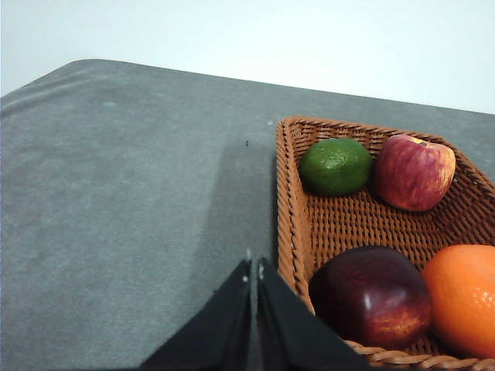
Using the orange near (x=459, y=273) as the baseline, is the red apple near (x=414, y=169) farther from the camera or closer to it?
Options: closer | farther
-> farther
The brown woven wicker basket near (x=319, y=227) stays where it is. Does the orange near (x=459, y=273) need to be moved left or right to reach it?
Options: right | left
-> left
Toward the red apple: must the brown woven wicker basket near (x=319, y=227) shift left or right in the frame?
Options: right | left
-> right
hey, in this photo is the green fruit near (x=336, y=165) on the left or right side of the orange near (x=459, y=273)?
Options: left | right
-> left
If the robot picked up the green fruit near (x=336, y=165) and carried it to the orange near (x=459, y=273), would that object end up farther from the camera or closer to it than where it started?
Options: farther | closer
-> closer
If the robot picked up the orange near (x=459, y=273) and carried it to the brown woven wicker basket near (x=319, y=227), would that object end up farther from the camera or closer to it than where it started?
Options: farther | closer
-> farther
Does the green fruit near (x=336, y=165) stay within the width that fits between gripper fingers opened to 11 centimeters?
Options: Yes | No
-> Yes
The red apple won't move. To reach it, does the orange near (x=459, y=273) go up or down in the image?
Options: up | down
-> up
